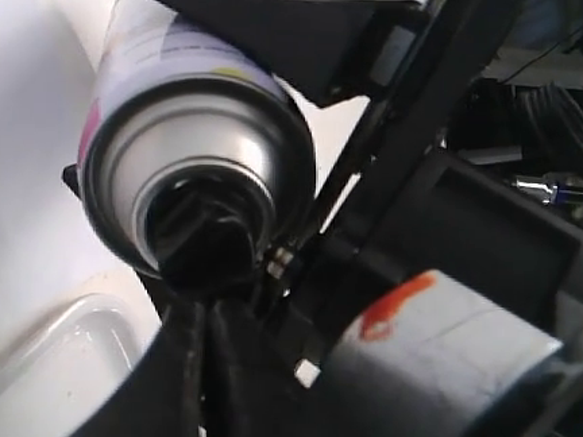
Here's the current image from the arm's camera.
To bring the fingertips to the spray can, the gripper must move 3mm left, 33mm up and 28mm forward.
